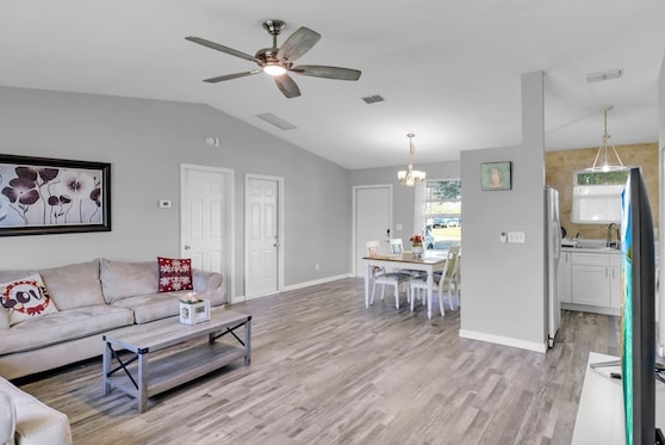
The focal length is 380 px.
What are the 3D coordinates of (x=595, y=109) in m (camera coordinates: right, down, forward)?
(3.20, -1.38, 4.51)

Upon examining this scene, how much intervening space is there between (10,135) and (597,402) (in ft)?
16.8

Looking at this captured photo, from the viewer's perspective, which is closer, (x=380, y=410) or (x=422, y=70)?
(x=380, y=410)

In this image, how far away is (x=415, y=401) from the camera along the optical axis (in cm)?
281

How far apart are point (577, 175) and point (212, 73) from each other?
5571mm

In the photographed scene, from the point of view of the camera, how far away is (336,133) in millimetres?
6091

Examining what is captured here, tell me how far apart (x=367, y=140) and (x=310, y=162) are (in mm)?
1432

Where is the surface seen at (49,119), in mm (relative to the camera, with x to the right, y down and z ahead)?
(-2979, -1088, 4131)

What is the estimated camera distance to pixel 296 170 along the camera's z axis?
22.9ft

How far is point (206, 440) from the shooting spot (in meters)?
2.39

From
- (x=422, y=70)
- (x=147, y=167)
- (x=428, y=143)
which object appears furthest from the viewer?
(x=428, y=143)

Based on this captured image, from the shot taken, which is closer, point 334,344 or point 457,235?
point 334,344

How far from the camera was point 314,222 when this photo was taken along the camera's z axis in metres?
7.42

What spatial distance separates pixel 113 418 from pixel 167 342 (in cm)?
54

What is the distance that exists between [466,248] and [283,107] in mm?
3041

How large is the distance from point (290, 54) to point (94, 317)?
9.53ft

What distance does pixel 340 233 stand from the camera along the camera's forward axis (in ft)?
26.4

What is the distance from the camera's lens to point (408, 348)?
152 inches

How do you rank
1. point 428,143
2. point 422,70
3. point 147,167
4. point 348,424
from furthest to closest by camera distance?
1. point 428,143
2. point 147,167
3. point 422,70
4. point 348,424

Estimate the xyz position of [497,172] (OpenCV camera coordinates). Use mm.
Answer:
(1715, -522, 3907)

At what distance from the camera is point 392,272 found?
19.5 ft

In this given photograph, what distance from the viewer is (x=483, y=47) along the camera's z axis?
3295 millimetres

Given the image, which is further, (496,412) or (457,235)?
(457,235)
